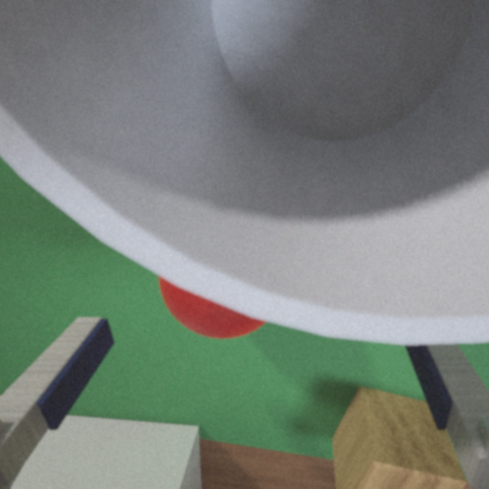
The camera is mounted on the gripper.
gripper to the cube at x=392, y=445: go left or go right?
Right.

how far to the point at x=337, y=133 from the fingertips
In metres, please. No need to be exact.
Roughly 0.07m.

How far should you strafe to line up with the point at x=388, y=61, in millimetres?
Right 39mm.

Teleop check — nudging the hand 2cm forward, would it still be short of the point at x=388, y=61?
Yes.

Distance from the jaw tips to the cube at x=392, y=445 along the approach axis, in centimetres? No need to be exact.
Roughly 1cm.

